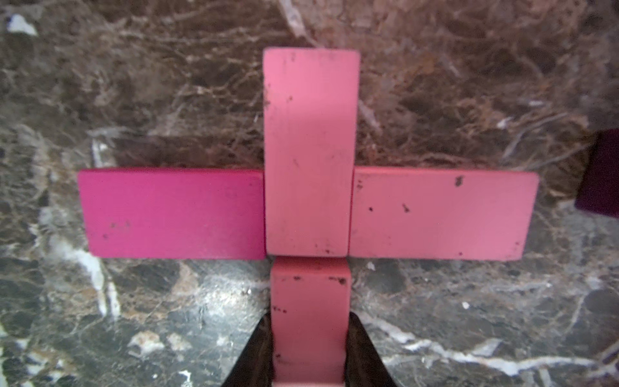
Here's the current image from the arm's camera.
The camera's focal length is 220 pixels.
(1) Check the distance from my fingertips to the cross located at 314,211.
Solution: About 5.2 centimetres
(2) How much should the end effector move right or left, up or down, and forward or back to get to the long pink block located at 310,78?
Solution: Right by 0.0 centimetres / up by 8.9 centimetres / forward by 1.0 centimetres
